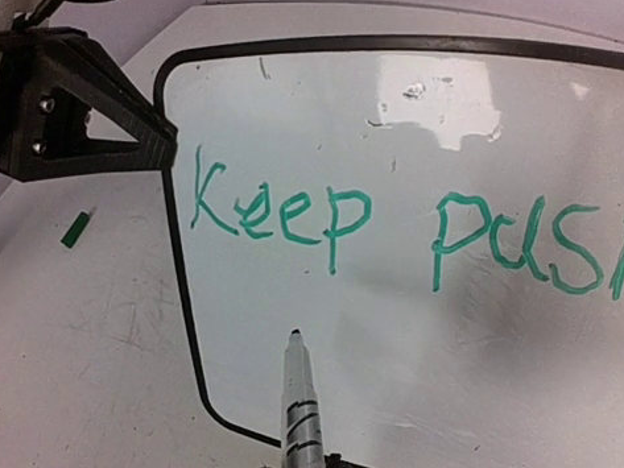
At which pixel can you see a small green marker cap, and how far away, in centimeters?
[75,227], 42.6 centimeters

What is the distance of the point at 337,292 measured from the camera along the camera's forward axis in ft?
0.61

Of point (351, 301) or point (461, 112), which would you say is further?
point (351, 301)

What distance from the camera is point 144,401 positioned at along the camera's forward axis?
0.30 metres

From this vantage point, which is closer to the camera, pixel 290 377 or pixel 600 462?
pixel 290 377

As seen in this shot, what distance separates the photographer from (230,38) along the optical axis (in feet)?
2.01

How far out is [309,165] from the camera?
0.17 metres

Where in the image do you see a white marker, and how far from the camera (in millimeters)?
[300,415], 105 millimeters

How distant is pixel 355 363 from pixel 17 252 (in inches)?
17.03

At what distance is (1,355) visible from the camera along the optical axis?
0.36m

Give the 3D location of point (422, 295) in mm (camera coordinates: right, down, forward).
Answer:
(43, 24, 171)

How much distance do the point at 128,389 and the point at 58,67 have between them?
0.24m

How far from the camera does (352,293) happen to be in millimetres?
184

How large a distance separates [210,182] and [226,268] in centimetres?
4.1

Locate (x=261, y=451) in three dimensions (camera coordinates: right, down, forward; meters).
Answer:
(-0.031, 0.136, 0.261)

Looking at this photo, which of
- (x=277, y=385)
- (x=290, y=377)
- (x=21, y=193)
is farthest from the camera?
(x=21, y=193)

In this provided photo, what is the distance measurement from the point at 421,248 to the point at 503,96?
0.204 feet

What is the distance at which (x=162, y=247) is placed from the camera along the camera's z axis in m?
0.39

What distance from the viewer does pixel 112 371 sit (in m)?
0.32
